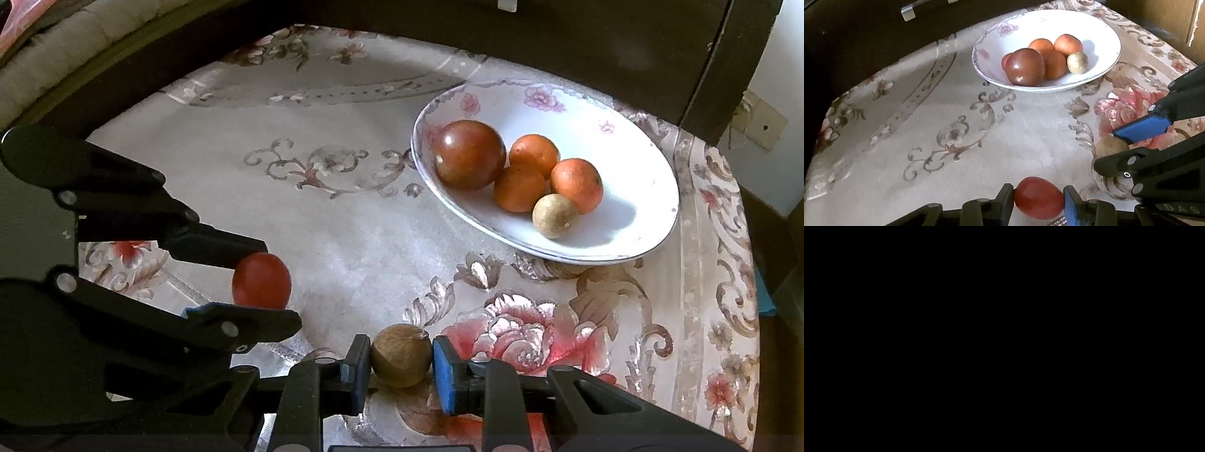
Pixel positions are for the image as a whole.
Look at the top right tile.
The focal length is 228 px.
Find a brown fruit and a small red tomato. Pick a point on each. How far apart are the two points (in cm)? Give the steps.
Brown fruit: at (1109, 147), depth ≈ 18.2 cm
Small red tomato: at (1038, 197), depth ≈ 13.9 cm
Offset in the image plane ≈ 6.5 cm
Depth offset = 18.2 − 13.9 = 4.3 cm
Straight-line distance = √(offset in the image plane² + depth offset²) = √(6.5² + 4.3²) = 7.8 cm
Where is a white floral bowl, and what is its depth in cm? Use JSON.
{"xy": [1100, 35], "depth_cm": 27.7}
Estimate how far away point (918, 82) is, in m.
0.290
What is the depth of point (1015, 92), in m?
0.262
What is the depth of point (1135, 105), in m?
0.230
